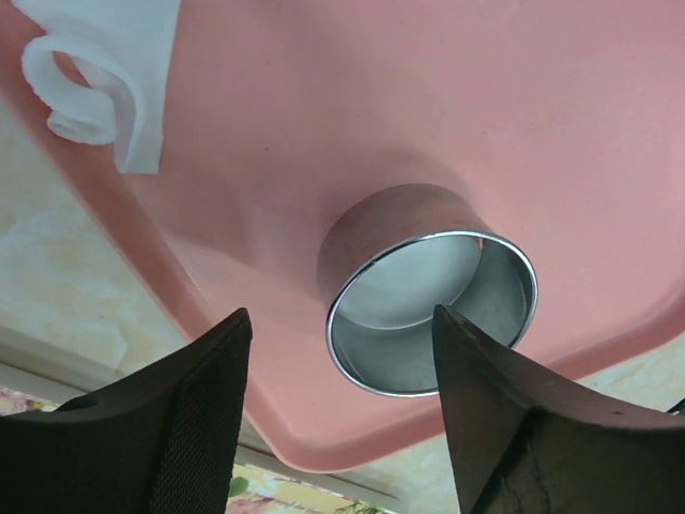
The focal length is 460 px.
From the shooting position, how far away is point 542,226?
0.183m

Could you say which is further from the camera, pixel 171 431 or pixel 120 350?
pixel 120 350

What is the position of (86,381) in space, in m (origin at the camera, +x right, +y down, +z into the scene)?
(-0.102, 0.049, 0.183)

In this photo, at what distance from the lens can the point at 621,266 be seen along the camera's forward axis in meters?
0.205

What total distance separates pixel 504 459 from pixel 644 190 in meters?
0.151

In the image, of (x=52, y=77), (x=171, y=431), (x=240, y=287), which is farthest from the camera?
(x=240, y=287)

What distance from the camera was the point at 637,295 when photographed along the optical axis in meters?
0.219

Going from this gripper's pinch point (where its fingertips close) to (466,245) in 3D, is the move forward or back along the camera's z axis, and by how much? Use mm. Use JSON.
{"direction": "forward", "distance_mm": 30}

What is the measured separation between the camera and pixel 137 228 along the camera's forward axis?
146 mm

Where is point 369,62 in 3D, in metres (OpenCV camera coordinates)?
(0.008, -0.057, 0.135)

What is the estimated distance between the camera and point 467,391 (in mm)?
106

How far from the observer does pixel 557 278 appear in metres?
0.202

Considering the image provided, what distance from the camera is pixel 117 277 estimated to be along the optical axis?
0.525 ft

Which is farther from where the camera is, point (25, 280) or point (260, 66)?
point (25, 280)

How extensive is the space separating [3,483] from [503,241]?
127 millimetres

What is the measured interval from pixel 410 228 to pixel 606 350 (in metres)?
0.160

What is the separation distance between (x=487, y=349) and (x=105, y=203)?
115 mm

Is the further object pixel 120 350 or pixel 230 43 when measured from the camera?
pixel 120 350

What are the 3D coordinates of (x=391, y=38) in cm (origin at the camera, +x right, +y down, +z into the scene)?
(1.4, -6.3, 13.3)

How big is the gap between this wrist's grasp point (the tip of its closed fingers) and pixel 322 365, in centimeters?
6.0

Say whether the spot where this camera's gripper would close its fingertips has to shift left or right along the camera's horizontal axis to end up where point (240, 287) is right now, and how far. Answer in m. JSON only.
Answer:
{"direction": "left", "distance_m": 0.038}

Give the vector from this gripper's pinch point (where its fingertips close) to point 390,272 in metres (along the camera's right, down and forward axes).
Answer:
(0.018, -0.013, 0.031)

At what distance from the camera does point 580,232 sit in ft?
0.622

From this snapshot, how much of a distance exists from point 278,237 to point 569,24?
0.376 feet

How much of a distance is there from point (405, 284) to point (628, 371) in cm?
16.5

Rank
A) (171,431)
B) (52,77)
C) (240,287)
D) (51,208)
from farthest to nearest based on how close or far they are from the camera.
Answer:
(240,287) → (51,208) → (52,77) → (171,431)

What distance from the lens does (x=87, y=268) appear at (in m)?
0.156
